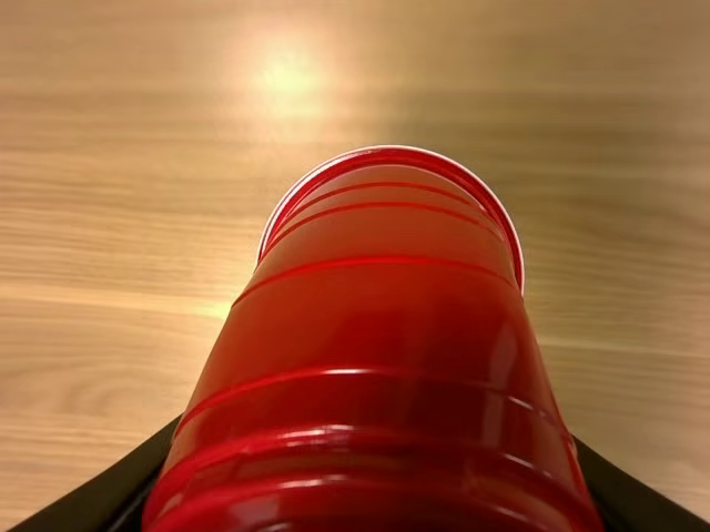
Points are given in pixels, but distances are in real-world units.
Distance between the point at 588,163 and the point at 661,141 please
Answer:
It comes to 4.4 centimeters.
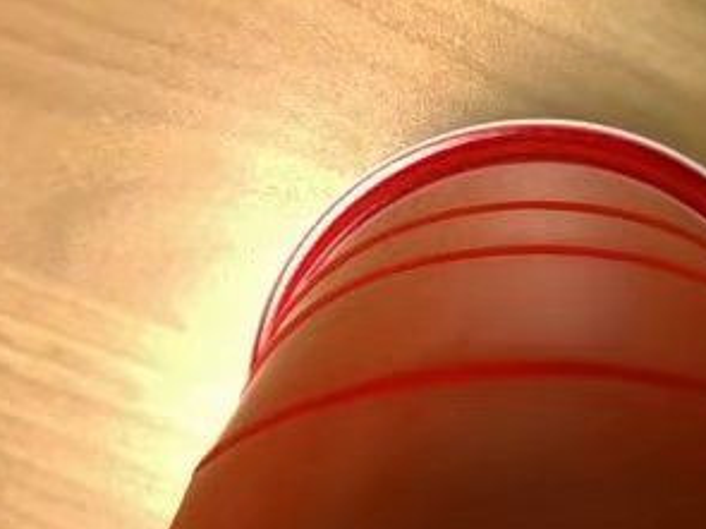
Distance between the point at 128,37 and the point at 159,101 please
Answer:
It comes to 1.2 centimeters.
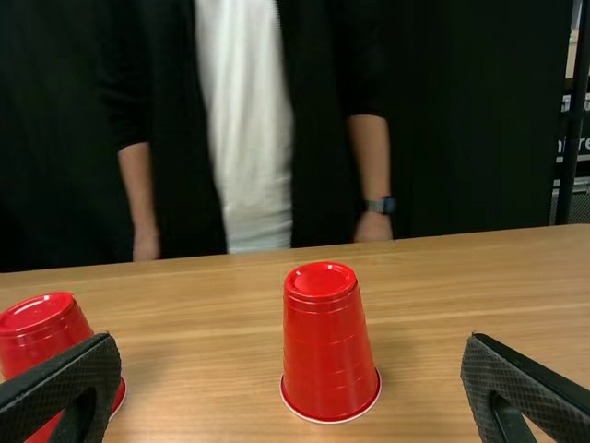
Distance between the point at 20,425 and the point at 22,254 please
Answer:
It comes to 100.5 centimeters.
